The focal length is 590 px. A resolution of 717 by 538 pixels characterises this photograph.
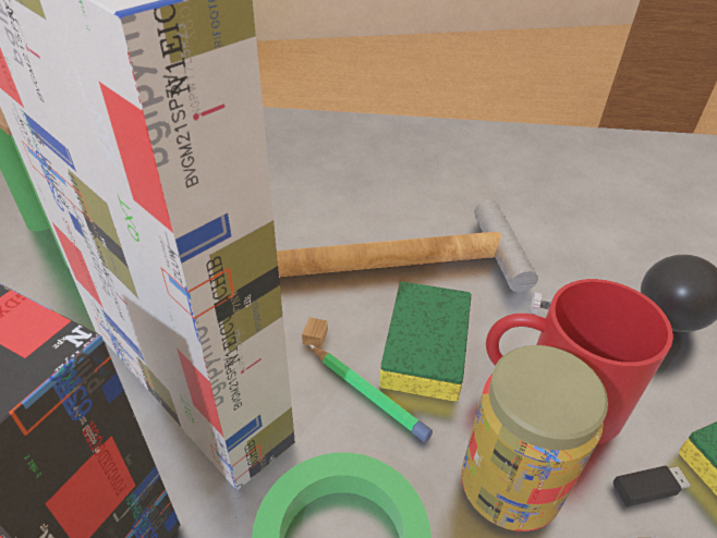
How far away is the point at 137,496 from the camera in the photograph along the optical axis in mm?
326

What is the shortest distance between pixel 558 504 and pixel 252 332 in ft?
0.714

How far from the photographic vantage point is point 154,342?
0.368 meters

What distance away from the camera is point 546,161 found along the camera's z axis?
716 millimetres

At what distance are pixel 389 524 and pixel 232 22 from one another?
317 mm

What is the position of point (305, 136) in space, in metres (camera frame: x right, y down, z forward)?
(-0.067, -0.168, 0.747)

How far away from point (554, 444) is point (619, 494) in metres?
0.133

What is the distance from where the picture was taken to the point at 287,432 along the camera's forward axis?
1.351ft

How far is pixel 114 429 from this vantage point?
287 mm

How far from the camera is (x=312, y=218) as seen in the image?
62.4 centimetres

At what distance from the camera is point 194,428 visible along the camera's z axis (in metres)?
0.404

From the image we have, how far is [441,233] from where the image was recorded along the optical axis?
0.610 metres

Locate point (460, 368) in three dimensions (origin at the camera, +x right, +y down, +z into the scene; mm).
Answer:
(77, 76, 446)

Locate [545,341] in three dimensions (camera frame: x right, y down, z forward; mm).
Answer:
(130, 51, 411)

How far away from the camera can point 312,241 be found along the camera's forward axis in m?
0.597

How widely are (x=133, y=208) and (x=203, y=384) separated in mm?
113

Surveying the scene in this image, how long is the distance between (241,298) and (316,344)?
0.654 feet
